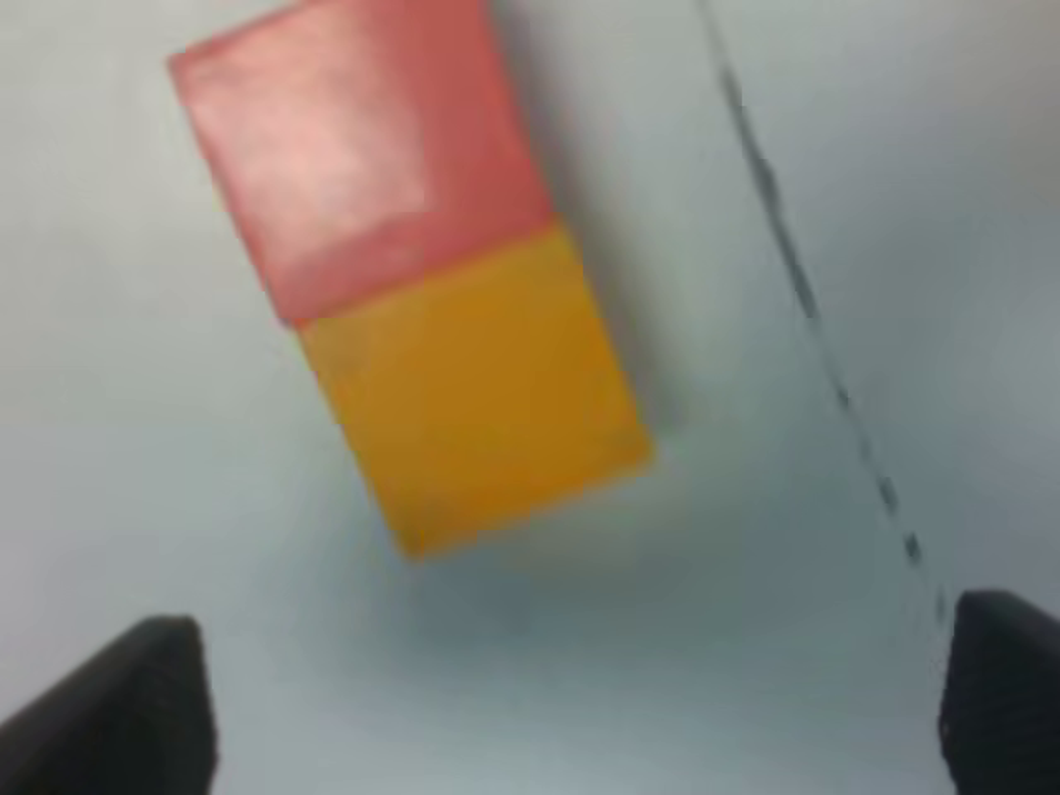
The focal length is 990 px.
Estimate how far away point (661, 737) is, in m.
0.191
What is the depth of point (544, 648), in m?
0.185
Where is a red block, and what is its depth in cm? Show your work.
Position in the image: (340, 186)
Edge pixels: (224, 196), (507, 82)
Apparent size = √((507 - 224)² + (196 - 82)²) = 305 px
Actual size ≈ 3.8 cm
Distance = focal length · actual size / apparent size = 990 · 3.8 / 305 = 12.3 cm
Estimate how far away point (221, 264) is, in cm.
16.2
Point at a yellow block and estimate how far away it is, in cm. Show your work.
Position in the image: (476, 388)
Edge pixels: (352, 447), (609, 345)
Apparent size = √((609 - 352)² + (447 - 345)²) = 277 px
Actual size ≈ 3.7 cm
Distance = focal length · actual size / apparent size = 990 · 3.7 / 277 = 13.2 cm
